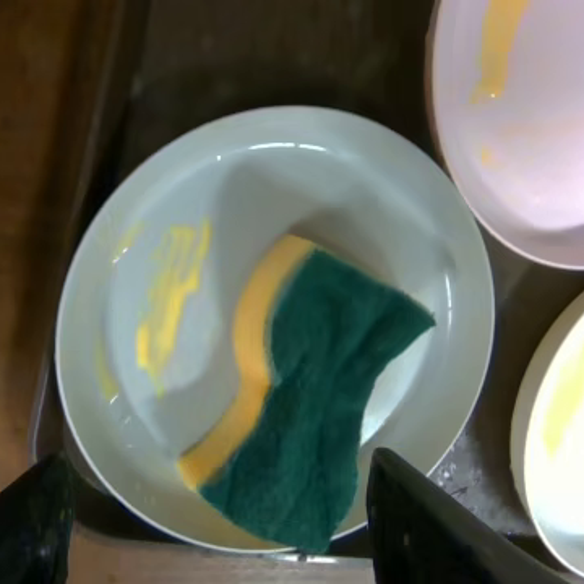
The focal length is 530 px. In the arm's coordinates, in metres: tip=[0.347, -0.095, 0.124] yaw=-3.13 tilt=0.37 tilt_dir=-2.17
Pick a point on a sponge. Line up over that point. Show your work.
Sponge: at (325, 323)
Going straight down, the gripper lands at: (153, 326)
Error right in the picture: about 0.063 m
Error up in the picture: about 0.006 m
Picture right, in the arm's axes = (cos(yaw), sin(yaw)) = (cos(-3.13), sin(-3.13)) = (-1.000, -0.012)
Picture up, in the arm's axes = (-sin(yaw), cos(yaw)) = (0.012, -1.000)
Move = error right * picture right + error up * picture up = 0.063 * (-1.000, -0.012) + 0.006 * (0.012, -1.000) = (-0.063, -0.007) m
New position = tip + move = (0.347, -0.095) + (-0.063, -0.007) = (0.284, -0.102) m
Length of the move = sqrt((-0.063)^2 + (-0.007)^2) = 0.063 m
Lined up before the move (within 0.02 m)? 0.063 >= 0.02, so no
